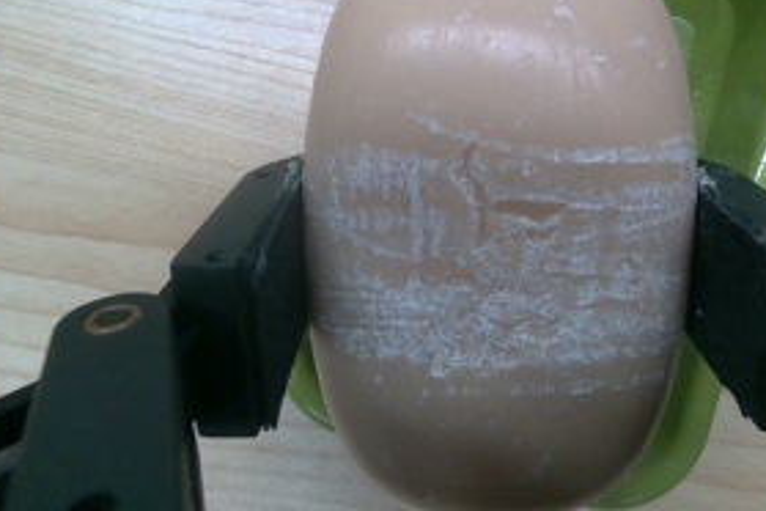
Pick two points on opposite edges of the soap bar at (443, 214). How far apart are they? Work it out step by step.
True span ≈ 5.3 cm
Edge pixels: (306, 214), (690, 214)
Span in pixels = 690 − 306 = 384 px
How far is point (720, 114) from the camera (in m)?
0.136
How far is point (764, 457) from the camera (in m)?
0.153
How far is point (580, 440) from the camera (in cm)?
7.9
